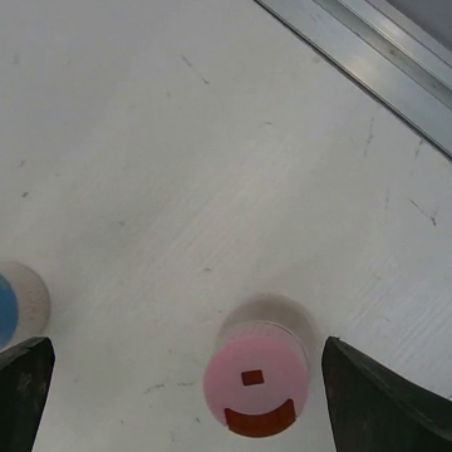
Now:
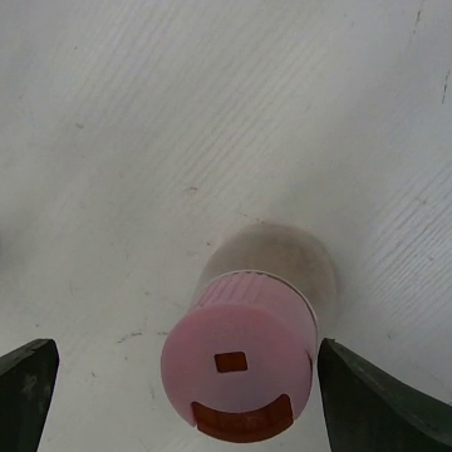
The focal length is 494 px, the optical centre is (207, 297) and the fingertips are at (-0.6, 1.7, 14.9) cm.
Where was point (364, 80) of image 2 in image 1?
[331, 194]
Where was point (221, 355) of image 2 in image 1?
[245, 373]
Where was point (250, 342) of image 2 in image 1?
[265, 362]
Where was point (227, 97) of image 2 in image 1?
[234, 204]
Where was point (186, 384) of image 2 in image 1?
[220, 396]
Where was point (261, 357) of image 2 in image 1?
[273, 373]
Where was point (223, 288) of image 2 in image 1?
[242, 331]
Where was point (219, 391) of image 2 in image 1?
[243, 399]
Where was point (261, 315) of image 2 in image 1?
[273, 344]
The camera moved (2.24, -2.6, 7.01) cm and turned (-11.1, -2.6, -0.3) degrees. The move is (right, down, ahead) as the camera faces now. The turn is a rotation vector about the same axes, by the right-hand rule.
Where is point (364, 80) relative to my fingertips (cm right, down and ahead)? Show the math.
In image 1: (331, 194)
Lens distortion: small
With the camera's turn undone = (331, 194) rotated by (11.1, 2.6, 0.3) degrees = (365, 87)
Parallax in y = 87 - 80 = 7 px, too small to triangulate
Depth by eye: about 21.3 cm
Right of the camera = (x - centre x) * depth / focal length = (364 - 207) * 21.3 / 494 = 6.8 cm
Down from the camera = (y - centre y) * depth / focal length = (80 - 297) * 21.3 / 494 = -9.4 cm
From the fingertips = (right, down, depth) - fingertips = (6.8, -9.4, 21.3) - (-0.6, 1.7, 14.9) = (7.4, -11.1, 6.4) cm
Would closing now pinch that exact spot? no
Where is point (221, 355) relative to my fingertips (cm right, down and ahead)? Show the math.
In image 1: (245, 373)
Lens distortion: small
With the camera's turn undone = (245, 373) rotated by (11.1, 2.6, 0.3) degrees = (267, 277)
Parallax in y = 277 - 355 = -78 px
Pixels from centre = 277 - 297 = -20 px
Depth = (focal length * move down - pixels from centre * move ahead) / parallax = (494 * (-2.6) - (-20) * 7.01) / (-78) = (-1284.4 - (-140.2)) / (-78) = -1144.2 / (-78) = 14.7 cm
Right of the camera = (x - centre x) * depth / focal length = (221 - 207) * 14.7 / 494 = 0.4 cm
Down from the camera = (y - centre y) * depth / focal length = (355 - 297) * 14.7 / 494 = 1.7 cm
From the fingertips = (right, down, depth) - fingertips = (0.4, 1.7, 14.7) - (-0.6, 1.7, 14.9) = (1.0, 0.0, -0.2) cm
Would closing now pinch that exact spot? yes
